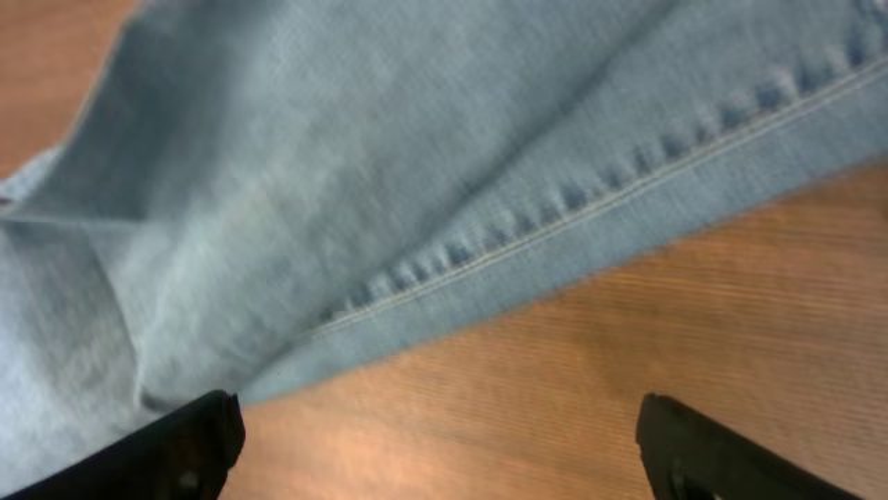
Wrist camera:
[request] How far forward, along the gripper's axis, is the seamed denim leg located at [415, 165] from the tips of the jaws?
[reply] 8.8 cm.
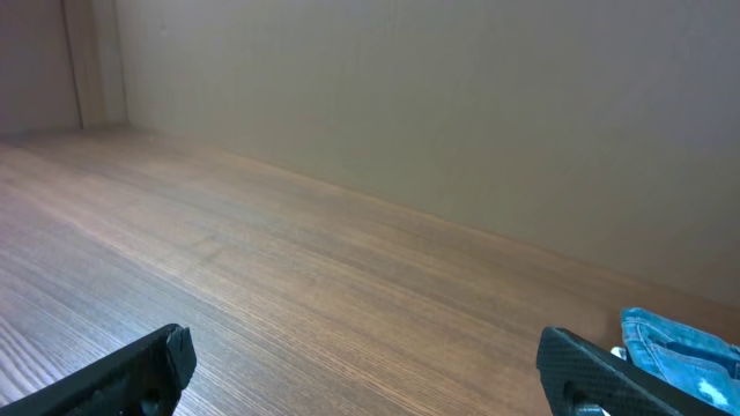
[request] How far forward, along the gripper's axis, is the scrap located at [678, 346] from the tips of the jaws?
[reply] 19.9 cm.
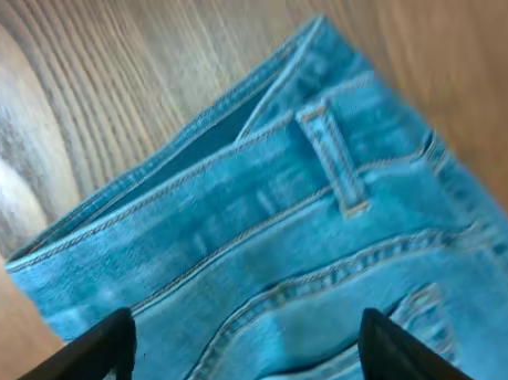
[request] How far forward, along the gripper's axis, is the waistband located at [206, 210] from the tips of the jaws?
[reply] 9.6 cm.
